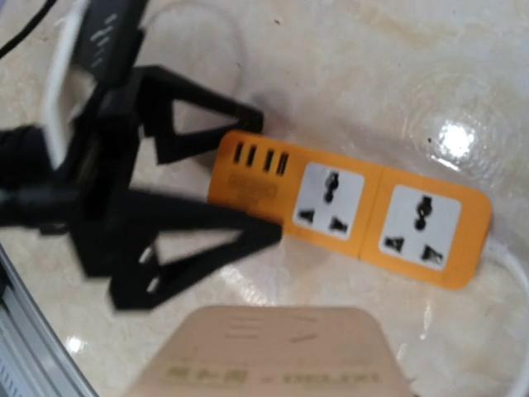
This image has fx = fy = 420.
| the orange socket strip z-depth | 195 mm |
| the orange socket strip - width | 48 mm |
